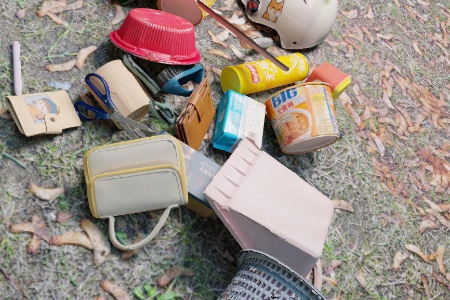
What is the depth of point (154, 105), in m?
0.89
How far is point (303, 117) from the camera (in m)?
0.94
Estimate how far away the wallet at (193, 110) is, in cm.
91.9
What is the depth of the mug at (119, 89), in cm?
90.8
